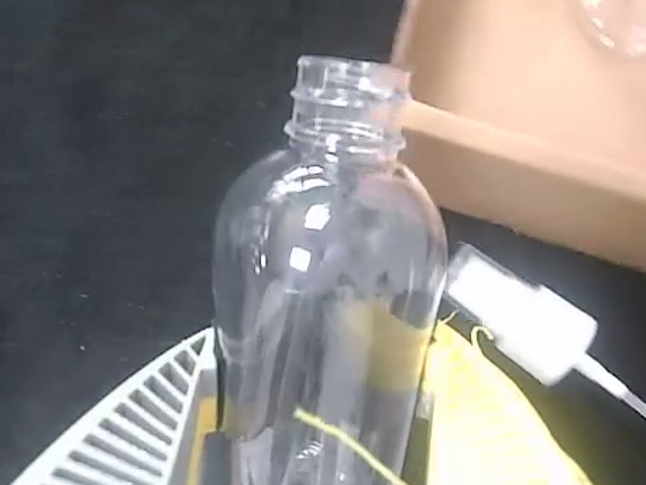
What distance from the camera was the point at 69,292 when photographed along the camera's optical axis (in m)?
0.190

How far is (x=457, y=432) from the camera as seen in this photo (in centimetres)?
10.0

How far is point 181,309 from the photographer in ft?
0.624

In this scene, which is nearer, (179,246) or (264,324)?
(264,324)

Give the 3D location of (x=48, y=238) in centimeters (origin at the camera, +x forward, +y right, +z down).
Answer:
(19.4, -8.3, -0.1)

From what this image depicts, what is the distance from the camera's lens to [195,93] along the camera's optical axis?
20.7 cm

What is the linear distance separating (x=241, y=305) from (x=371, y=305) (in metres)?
0.023

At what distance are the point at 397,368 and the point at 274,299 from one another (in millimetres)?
25

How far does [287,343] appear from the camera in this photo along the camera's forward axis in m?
0.107

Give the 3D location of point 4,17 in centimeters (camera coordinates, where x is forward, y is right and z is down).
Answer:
(21.2, -10.5, -7.4)

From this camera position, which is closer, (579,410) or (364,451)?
(364,451)

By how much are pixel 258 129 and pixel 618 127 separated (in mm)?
116

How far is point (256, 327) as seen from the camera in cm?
10.9

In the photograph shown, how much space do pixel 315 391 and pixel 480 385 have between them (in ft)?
0.093

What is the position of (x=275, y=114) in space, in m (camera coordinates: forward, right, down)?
(0.206, -0.015, -0.041)

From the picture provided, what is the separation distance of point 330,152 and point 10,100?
0.142 m

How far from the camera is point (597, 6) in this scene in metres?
0.222

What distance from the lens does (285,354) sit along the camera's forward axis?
108 millimetres

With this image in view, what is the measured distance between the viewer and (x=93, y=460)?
0.090m

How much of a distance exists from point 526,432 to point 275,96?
14.1 cm

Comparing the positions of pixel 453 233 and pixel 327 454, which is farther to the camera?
pixel 453 233
